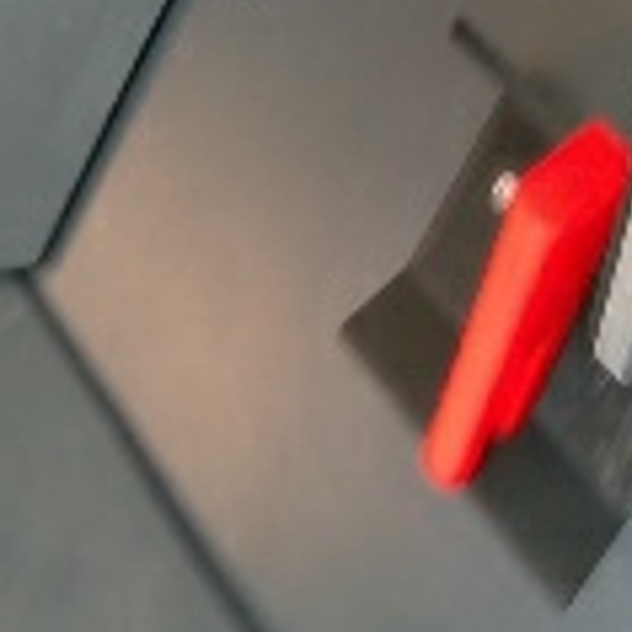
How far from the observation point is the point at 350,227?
15.02 inches

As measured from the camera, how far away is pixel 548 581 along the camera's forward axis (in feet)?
0.977

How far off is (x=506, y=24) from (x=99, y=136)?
224 mm

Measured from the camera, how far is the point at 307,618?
1.273ft

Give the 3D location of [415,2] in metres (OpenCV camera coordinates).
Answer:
(0.045, -0.105, 0.368)

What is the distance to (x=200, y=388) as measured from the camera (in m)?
0.420

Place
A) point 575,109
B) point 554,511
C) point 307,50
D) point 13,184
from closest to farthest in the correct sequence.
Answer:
point 554,511
point 575,109
point 307,50
point 13,184

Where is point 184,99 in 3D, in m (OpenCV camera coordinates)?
(-0.066, -0.083, 0.428)

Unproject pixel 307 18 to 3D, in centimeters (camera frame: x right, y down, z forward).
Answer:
(-0.3, -10.6, 39.5)

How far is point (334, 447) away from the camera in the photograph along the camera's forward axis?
38.3 cm

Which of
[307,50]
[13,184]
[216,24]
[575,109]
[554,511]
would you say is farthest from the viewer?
[13,184]

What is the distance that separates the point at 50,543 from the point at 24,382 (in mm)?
72

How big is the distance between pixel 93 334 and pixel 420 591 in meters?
0.203

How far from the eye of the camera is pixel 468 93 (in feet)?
1.165

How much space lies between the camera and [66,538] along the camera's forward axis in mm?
411

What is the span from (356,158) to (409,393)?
95 mm

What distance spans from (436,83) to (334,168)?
56mm

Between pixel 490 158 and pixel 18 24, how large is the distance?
242 mm

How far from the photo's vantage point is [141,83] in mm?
442

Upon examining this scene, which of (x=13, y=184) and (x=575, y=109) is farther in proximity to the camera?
(x=13, y=184)

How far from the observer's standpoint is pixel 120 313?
44.5 centimetres

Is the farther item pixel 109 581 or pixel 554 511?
pixel 109 581

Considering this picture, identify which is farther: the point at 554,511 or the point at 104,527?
the point at 104,527
